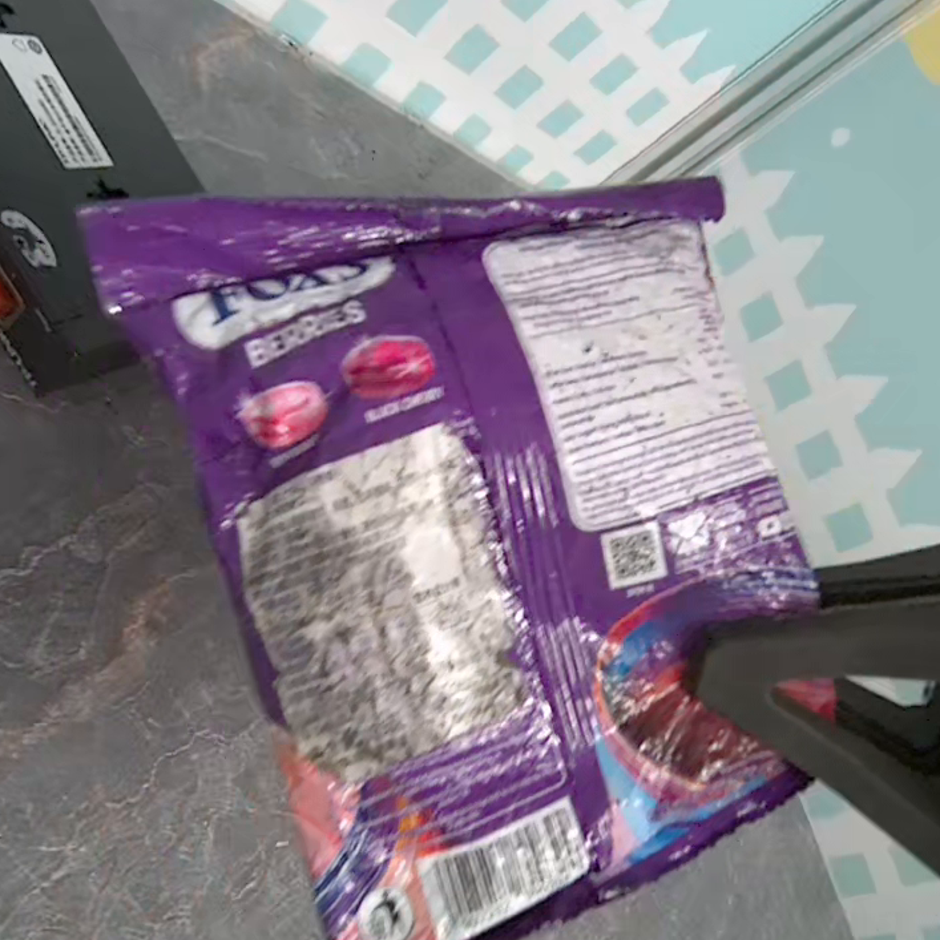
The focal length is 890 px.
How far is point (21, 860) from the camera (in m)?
0.228
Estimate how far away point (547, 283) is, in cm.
18.2
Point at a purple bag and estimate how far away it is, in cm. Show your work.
Location: (488, 476)
Opposite edges: (397, 203), (632, 887)
Size in the image = √((632 − 397)² + (887 − 203)²) = 723 px
Real size ≈ 14.3 cm
Distance = focal length × real size / size in the image = 890 × 14.3 / 723 = 17.6 cm
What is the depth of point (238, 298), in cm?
17.5
